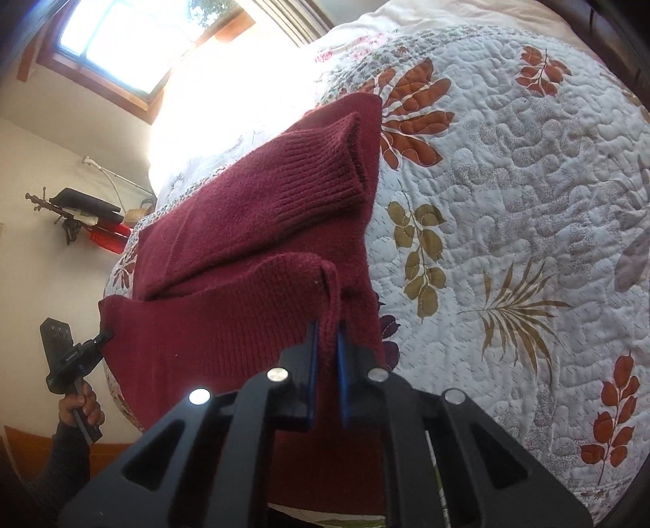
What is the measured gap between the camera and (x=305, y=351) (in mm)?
95

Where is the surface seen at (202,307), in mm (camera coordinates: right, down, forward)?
(-102, 36, 188)

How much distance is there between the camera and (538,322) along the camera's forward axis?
0.147 m

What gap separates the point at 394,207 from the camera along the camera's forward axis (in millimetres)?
195

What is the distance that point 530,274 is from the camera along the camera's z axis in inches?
6.16

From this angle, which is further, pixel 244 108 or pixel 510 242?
pixel 244 108

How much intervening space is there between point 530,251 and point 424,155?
0.424 ft

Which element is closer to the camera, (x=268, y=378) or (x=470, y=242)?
(x=268, y=378)

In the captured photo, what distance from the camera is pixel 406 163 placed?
0.206 metres

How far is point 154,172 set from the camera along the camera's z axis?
82.22 inches

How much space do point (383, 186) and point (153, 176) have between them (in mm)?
2846

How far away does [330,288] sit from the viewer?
135 mm

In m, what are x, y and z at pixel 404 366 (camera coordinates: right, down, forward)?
(0.059, 0.076, 0.167)

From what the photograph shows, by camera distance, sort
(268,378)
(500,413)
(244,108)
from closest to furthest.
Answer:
(268,378), (500,413), (244,108)

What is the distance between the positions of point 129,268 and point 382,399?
1.883ft

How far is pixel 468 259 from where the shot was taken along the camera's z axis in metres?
0.187

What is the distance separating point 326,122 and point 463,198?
0.434ft

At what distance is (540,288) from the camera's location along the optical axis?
0.492 ft

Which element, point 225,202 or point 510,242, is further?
point 225,202

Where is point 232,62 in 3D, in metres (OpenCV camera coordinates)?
(-0.669, -1.445, 1.265)

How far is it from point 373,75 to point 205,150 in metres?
0.993

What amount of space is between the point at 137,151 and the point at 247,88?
1818 mm

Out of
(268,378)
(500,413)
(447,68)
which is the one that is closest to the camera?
(268,378)
